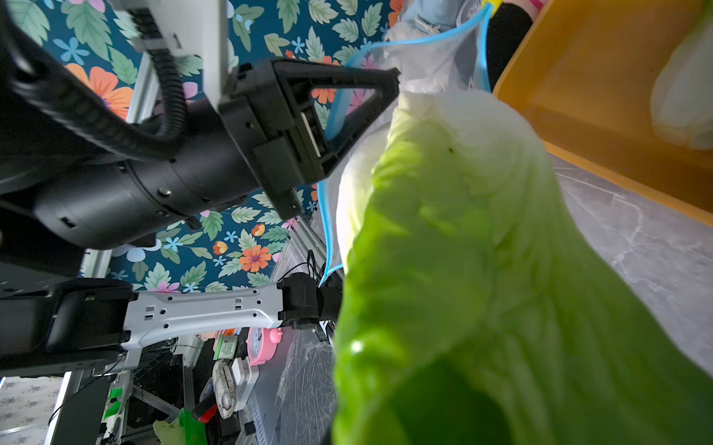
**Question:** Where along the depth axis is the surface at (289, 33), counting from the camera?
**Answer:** approx. 55.0 cm

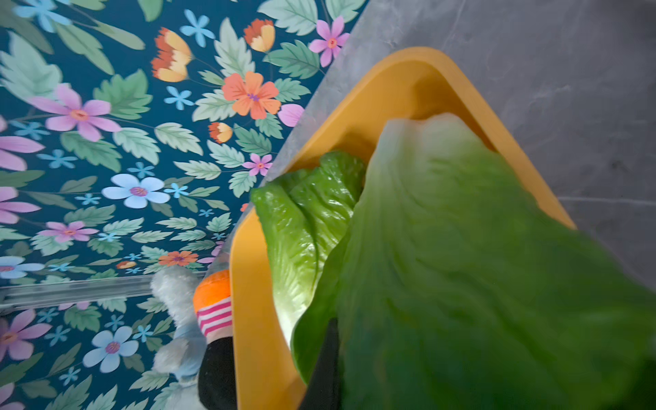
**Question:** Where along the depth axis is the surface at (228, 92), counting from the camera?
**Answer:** approx. 31.5 cm

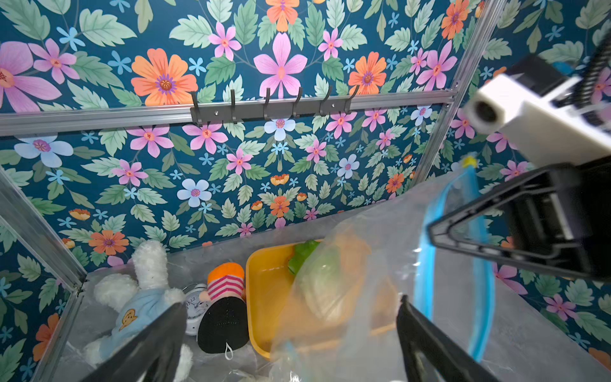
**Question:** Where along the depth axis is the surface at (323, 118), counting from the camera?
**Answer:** approx. 61.4 cm

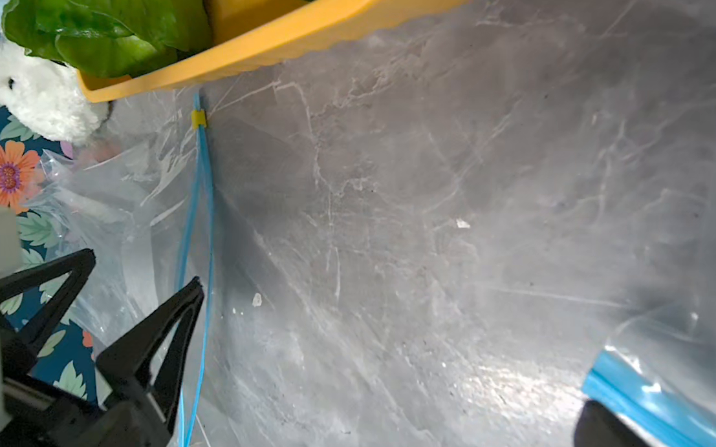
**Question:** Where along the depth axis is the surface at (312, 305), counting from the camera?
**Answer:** approx. 26.1 cm

